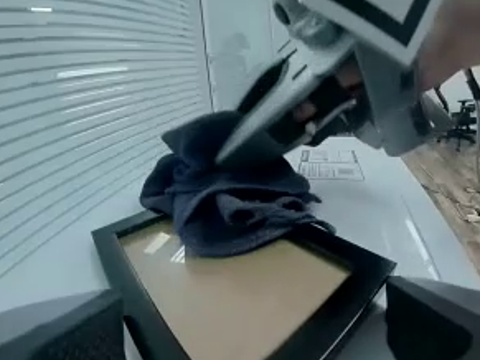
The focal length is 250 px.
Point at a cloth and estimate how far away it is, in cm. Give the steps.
Position in the image: (279, 197)
Edge pixels: (183, 243), (267, 162)
Size in the image = √((267 - 183)² + (243 - 162)²) = 117 px
Actual size ≈ 7.9 cm
Depth = focal length · actual size / size in the image = 250 · 7.9 / 117 = 16.9 cm
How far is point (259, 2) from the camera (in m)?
1.23
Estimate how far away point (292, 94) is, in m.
0.13
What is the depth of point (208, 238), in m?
0.15
